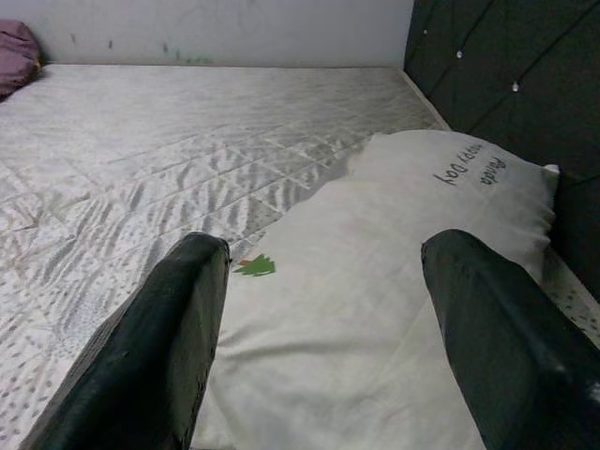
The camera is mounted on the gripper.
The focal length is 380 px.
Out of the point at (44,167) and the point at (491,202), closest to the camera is the point at (491,202).
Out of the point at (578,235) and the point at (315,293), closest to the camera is the point at (315,293).
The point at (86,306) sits 51.8 cm from the camera.
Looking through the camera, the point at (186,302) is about 6.9 cm away.
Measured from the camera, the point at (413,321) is 33.2 cm away.
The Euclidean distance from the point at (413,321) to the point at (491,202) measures 21.5 cm.
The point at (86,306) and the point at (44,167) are 43.2 cm apart.
